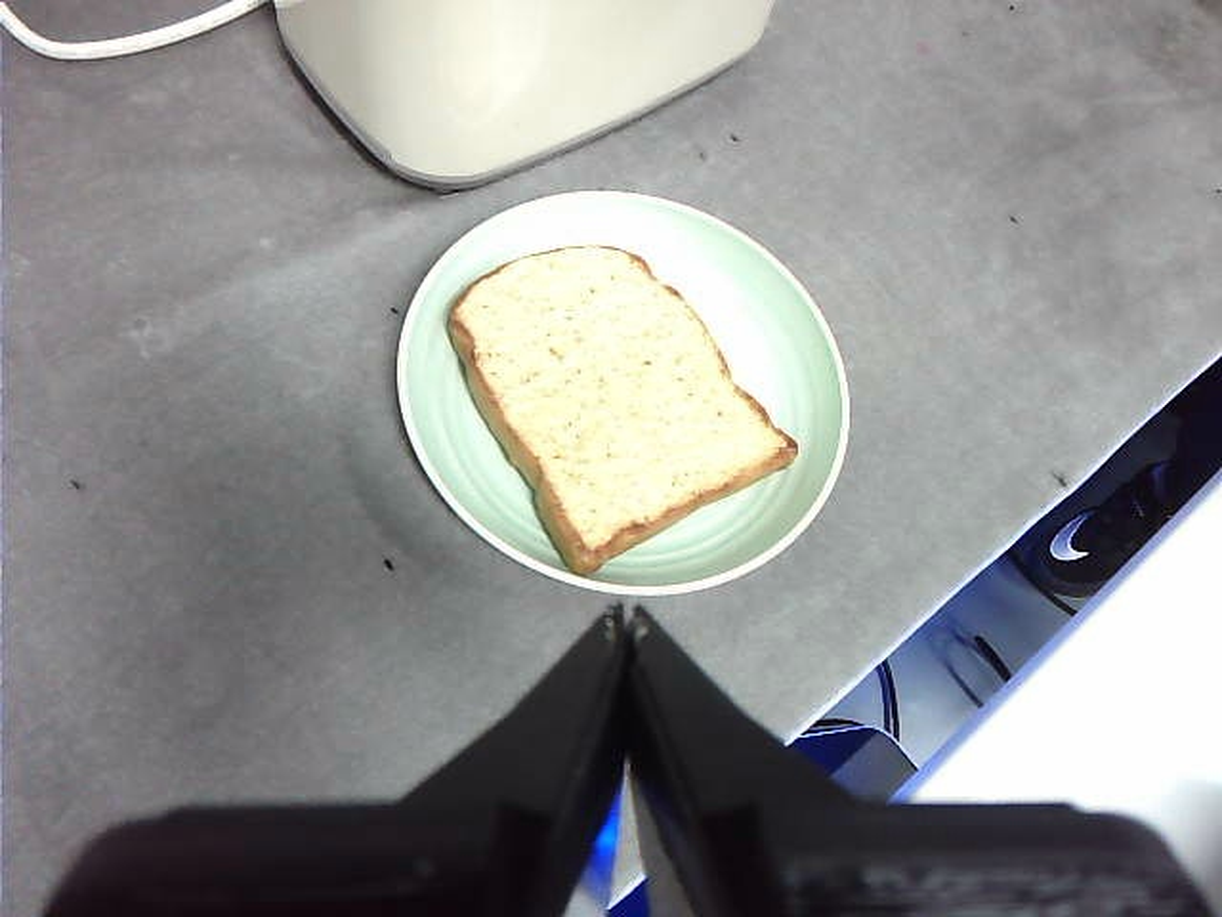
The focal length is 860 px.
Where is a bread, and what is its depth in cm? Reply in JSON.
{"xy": [604, 390], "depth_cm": 37.7}
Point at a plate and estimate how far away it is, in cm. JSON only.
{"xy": [766, 323], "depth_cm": 41.8}
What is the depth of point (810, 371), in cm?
40.6
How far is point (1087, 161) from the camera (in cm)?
52.4
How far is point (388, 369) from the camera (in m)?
0.387
